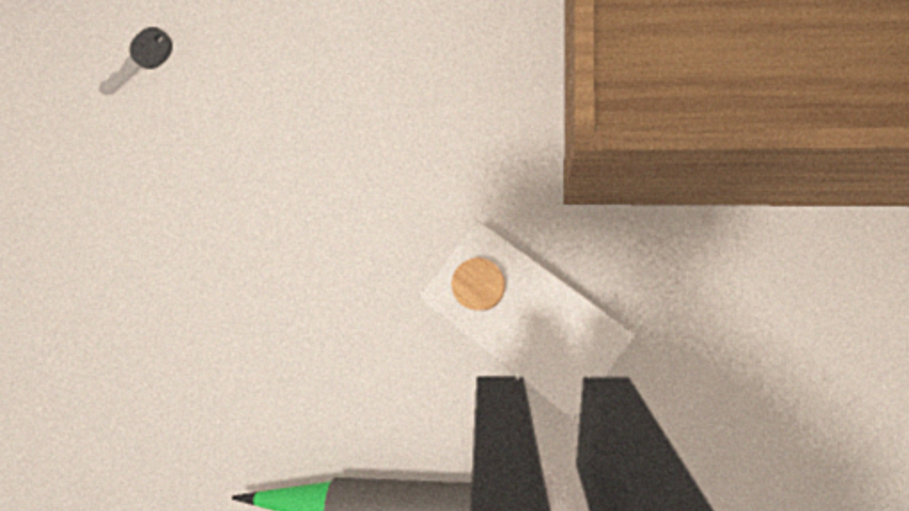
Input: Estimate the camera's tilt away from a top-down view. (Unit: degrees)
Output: 12
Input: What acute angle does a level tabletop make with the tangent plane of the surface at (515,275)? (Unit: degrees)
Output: 1
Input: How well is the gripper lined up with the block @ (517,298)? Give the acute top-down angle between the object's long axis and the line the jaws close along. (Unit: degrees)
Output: 37
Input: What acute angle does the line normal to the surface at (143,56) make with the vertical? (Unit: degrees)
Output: 2
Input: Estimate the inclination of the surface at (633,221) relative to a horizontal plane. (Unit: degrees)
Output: 0
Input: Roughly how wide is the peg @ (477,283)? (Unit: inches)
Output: 0.6
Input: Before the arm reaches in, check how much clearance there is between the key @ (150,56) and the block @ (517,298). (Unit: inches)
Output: 6.3
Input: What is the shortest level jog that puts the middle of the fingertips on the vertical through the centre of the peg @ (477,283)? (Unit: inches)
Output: 1.4
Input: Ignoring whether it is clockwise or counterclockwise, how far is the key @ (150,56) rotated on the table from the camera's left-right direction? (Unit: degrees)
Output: 41
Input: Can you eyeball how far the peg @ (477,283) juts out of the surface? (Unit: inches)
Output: 0.4
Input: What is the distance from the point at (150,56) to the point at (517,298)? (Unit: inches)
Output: 7.6
